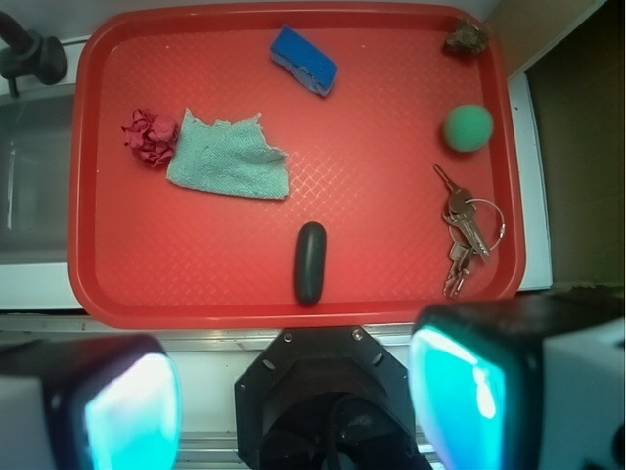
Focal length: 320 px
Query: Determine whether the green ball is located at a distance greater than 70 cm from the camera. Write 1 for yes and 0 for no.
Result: 0
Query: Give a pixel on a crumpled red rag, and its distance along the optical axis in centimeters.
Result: column 149, row 137, 29.8 cm
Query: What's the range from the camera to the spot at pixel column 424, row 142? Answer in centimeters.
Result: 31.7 cm.
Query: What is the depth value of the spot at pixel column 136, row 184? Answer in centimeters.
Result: 31.0 cm.
